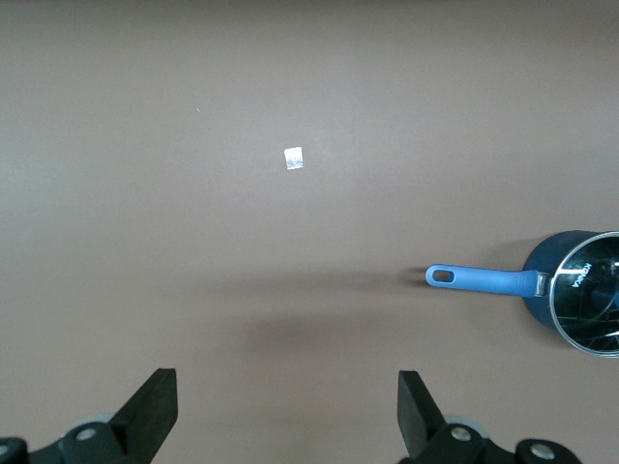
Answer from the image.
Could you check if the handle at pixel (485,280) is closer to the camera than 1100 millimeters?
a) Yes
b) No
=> a
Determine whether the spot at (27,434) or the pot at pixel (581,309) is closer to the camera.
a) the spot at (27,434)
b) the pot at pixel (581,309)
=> b
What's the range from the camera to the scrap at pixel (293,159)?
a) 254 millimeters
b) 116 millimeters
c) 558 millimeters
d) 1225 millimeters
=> c
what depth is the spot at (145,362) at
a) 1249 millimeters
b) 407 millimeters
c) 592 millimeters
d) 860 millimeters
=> c
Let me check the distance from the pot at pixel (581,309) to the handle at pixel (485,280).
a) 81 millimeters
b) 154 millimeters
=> b
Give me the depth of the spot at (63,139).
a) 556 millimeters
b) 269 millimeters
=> a
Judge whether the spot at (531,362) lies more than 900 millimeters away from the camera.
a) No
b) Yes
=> a
